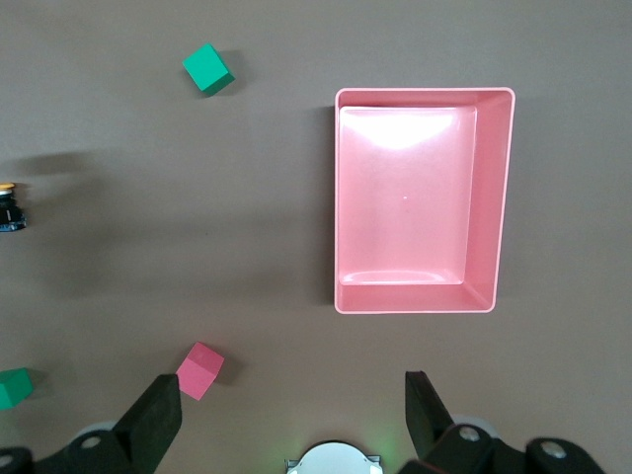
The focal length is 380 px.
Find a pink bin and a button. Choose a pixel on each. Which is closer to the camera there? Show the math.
Pink bin: pixel (502, 197), depth ~ 54.4 cm
Button: pixel (9, 207), depth ~ 62.4 cm
Compare the depths: 54.4 < 62.4
Closer to the camera: pink bin
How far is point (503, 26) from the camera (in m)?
0.574
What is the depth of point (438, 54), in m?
0.585
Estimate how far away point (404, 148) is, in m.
0.617
